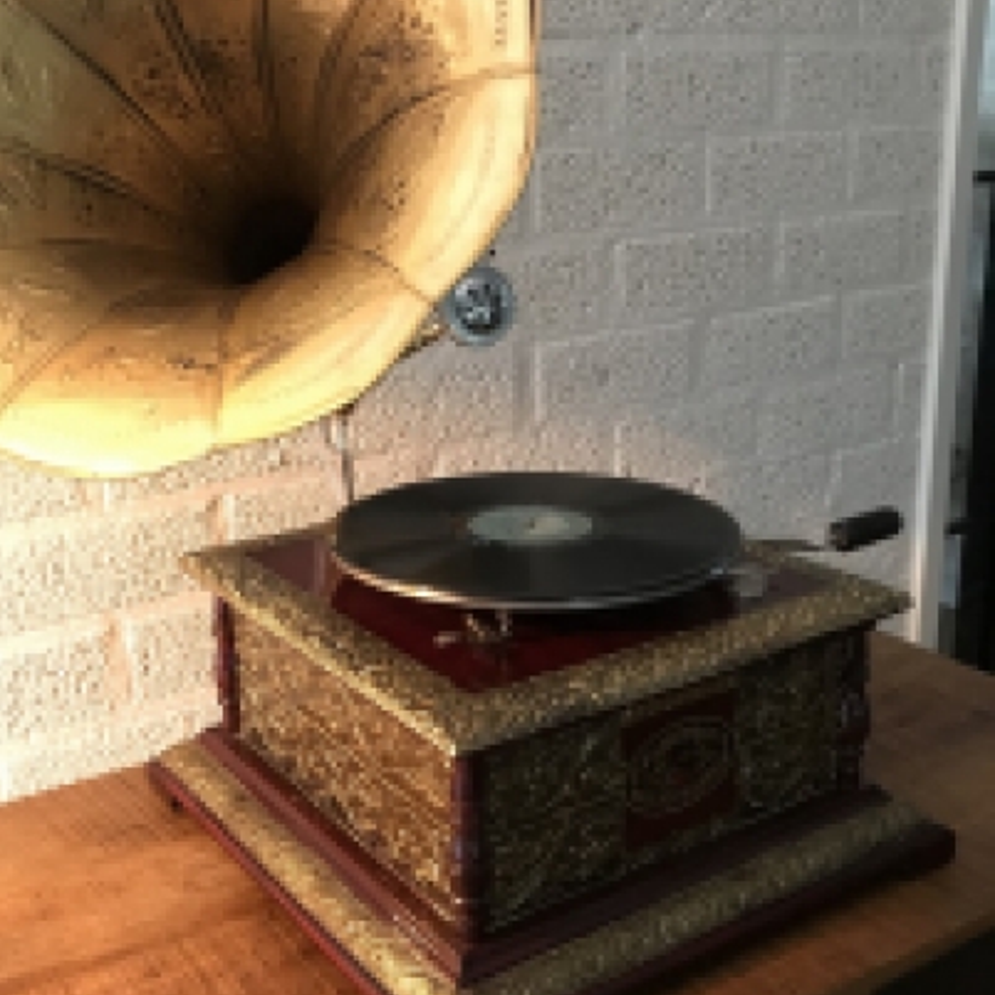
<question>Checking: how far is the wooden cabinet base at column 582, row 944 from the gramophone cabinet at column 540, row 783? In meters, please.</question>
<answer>About 0.1 m</answer>
